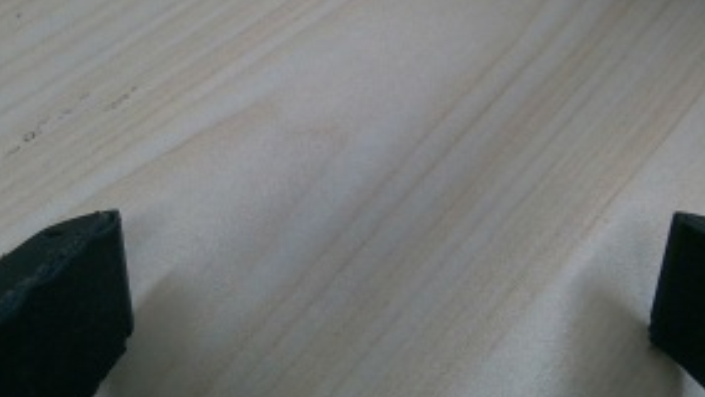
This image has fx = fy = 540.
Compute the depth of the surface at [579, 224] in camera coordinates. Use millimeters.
Close to 114 mm.
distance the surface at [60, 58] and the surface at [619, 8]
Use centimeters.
It's about 14.0 cm.
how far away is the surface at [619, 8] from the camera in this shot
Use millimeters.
Somewhere near 138 mm.
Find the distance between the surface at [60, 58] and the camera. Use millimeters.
About 129 mm from the camera.
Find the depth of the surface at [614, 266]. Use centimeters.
The surface at [614, 266] sits about 11.0 cm away.
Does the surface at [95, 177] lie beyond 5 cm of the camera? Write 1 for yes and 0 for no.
1
